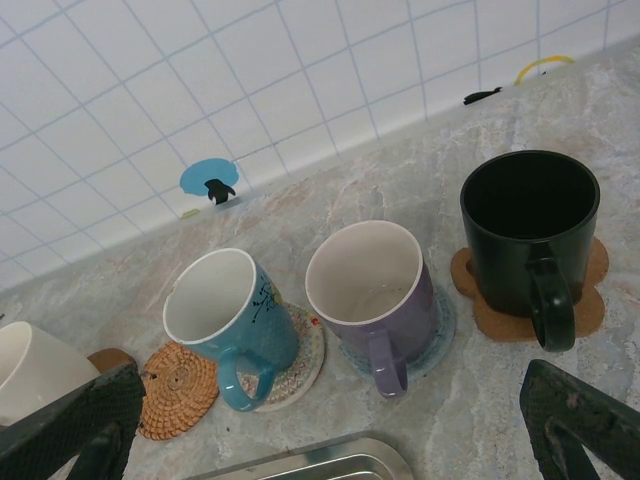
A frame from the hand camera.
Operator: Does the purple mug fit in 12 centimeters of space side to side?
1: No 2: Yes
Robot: 2
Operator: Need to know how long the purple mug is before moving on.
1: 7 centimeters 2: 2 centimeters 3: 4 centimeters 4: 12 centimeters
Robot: 4
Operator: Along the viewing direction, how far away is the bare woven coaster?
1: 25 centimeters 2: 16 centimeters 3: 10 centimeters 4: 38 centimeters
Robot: 4
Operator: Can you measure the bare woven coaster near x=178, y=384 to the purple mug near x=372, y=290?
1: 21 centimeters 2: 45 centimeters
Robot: 1
